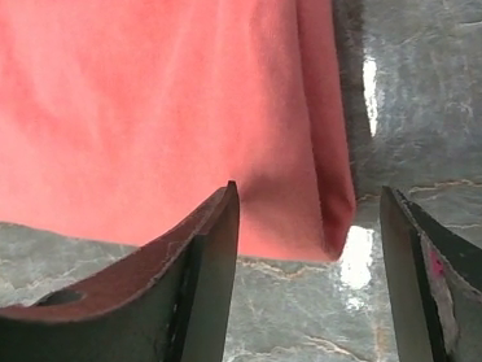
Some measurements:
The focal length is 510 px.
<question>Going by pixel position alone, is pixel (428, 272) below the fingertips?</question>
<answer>Yes.</answer>
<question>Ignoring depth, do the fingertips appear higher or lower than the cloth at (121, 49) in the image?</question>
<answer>Lower.</answer>
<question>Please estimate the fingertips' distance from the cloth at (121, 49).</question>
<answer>8.1 cm.</answer>
